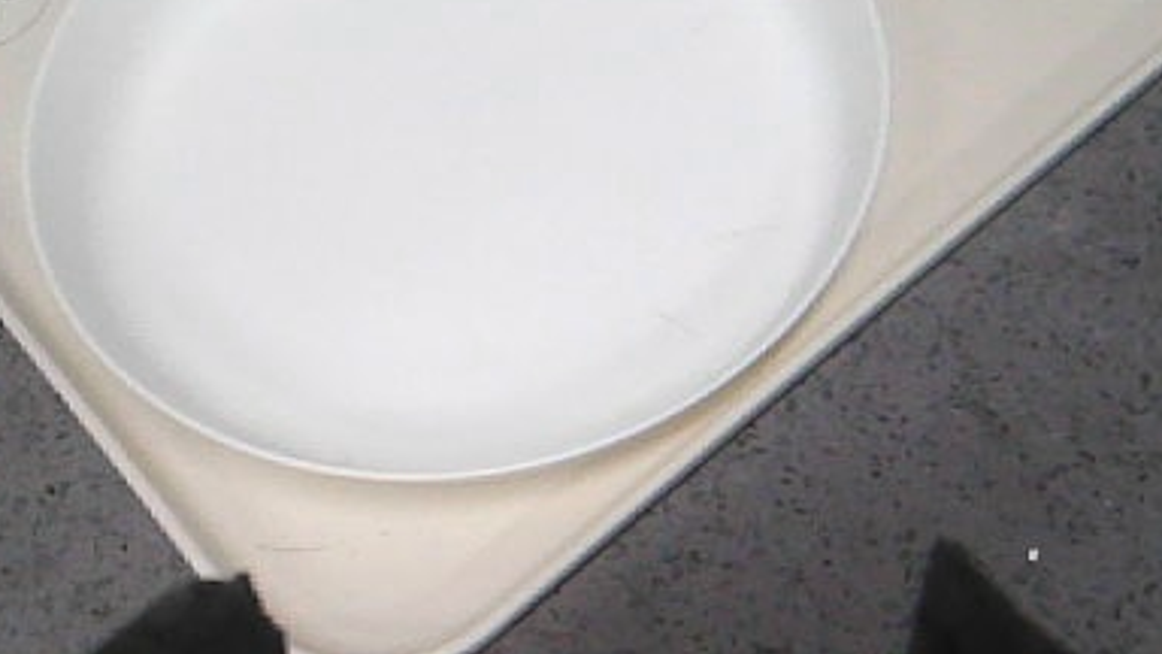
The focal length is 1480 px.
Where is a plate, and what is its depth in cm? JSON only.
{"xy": [455, 128], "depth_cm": 33.4}
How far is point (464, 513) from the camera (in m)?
0.29
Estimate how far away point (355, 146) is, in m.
0.33
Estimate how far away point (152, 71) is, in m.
0.35
